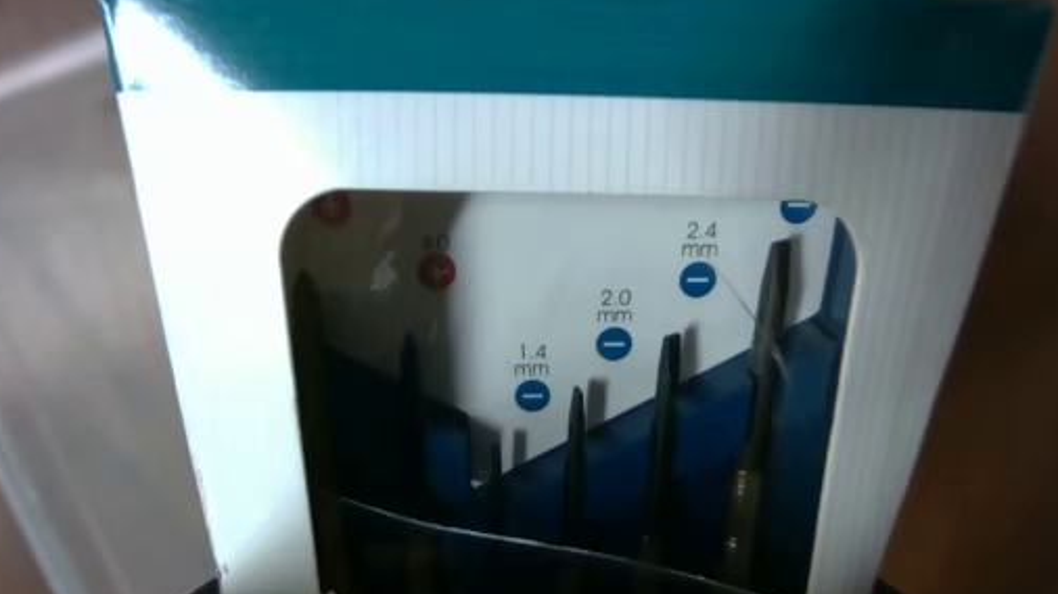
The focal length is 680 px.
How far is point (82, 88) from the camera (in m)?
0.25
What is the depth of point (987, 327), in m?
0.27
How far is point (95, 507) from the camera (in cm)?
29.4
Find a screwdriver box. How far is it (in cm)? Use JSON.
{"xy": [567, 226], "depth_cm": 7.6}
